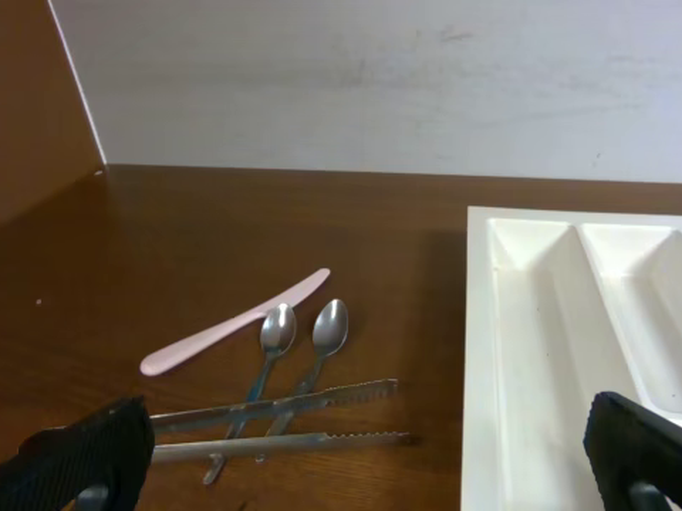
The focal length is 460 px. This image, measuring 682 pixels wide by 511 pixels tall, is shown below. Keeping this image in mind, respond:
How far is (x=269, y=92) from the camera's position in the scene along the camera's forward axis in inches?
23.79

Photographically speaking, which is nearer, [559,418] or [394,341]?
[559,418]

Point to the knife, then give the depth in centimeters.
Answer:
(219,332), 37.5 centimeters

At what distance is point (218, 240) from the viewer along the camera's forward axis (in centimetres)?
50.3

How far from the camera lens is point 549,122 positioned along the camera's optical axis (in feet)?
1.758

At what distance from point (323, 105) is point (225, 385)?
15.46 inches

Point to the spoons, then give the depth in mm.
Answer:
(330, 328), 351 mm

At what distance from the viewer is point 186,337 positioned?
1.238 feet

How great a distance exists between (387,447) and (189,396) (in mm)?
141

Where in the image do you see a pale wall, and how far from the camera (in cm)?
[486, 85], 53.2 cm

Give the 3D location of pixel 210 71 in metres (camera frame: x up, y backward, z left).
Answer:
(0.238, -0.609, 0.167)

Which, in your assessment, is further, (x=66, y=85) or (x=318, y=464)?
(x=66, y=85)

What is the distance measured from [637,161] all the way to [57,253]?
2.204 ft

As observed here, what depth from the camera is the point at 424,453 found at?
27.1cm

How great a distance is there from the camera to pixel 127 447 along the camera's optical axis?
8.9cm

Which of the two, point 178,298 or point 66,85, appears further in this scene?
point 66,85

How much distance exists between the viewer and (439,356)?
0.334m

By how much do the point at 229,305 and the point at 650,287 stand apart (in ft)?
1.203

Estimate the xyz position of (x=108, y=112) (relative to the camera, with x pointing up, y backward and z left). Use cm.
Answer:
(20.5, -68.2, 33.1)

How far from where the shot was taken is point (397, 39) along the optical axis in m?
0.531
